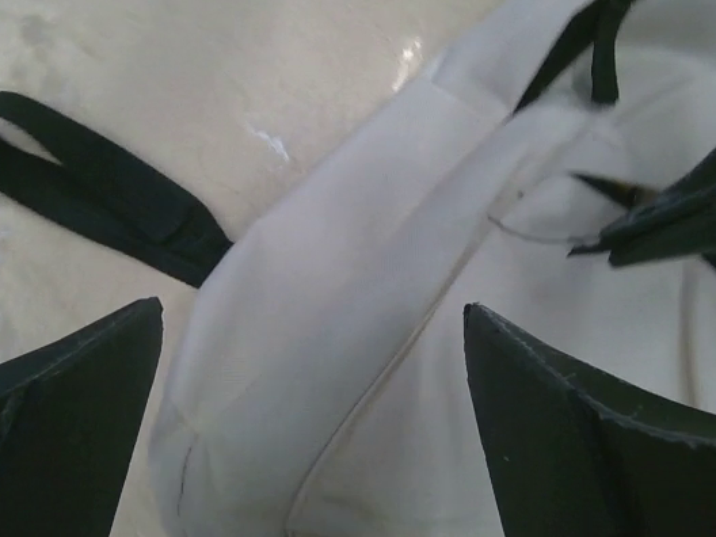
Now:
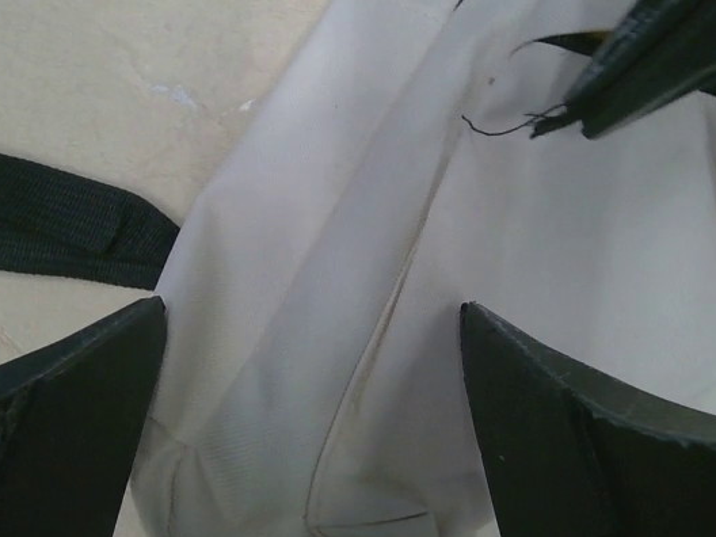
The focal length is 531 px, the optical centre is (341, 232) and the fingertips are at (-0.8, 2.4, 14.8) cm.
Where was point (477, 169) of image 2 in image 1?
[498, 263]
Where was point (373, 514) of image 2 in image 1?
[341, 532]
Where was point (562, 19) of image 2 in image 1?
[589, 161]
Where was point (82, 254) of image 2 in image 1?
[143, 238]
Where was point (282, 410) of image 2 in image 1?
[285, 421]
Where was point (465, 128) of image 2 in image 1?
[492, 227]
